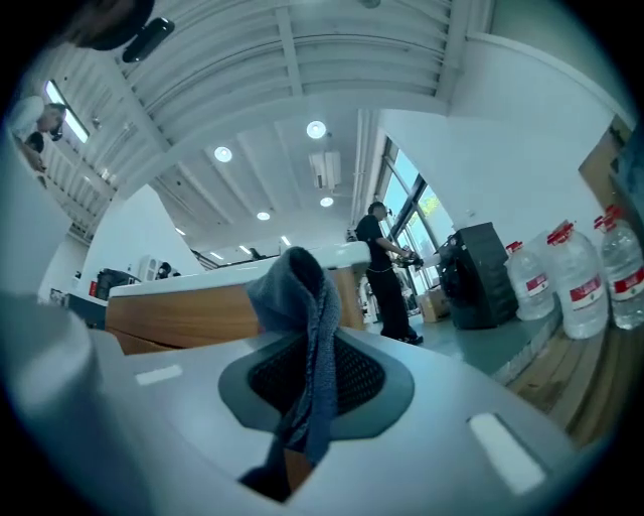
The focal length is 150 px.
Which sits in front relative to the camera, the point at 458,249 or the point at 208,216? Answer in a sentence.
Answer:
The nearer one is the point at 458,249.
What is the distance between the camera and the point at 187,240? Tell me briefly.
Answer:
Estimated at 7.27 meters.
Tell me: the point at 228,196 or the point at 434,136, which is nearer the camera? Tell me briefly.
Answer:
The point at 434,136.
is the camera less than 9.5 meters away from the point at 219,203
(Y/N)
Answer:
Y
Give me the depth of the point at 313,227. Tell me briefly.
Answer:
7.35 meters or so.
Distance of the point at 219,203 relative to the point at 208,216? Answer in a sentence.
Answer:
My estimate is 1.15 meters.
